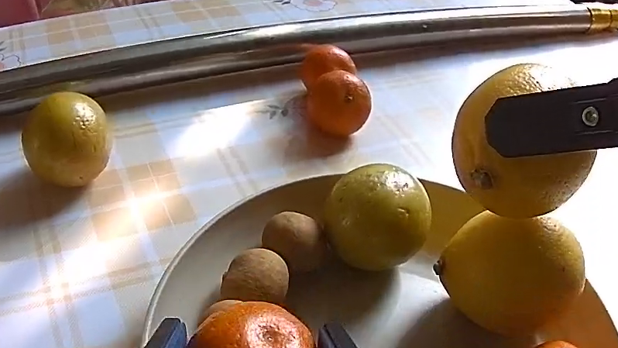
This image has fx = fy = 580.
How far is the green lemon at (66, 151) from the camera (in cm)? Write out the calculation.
Physical size ≈ 4.7 cm
Edges: (66, 91), (66, 187)
Apparent size = 187 - 91 = 96 px
Depth = focal length * physical size / apparent size = 580 * 4.7 / 96 = 28.4 cm
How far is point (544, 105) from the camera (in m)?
0.157
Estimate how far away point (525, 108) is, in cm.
16.3
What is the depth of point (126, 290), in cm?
24.9
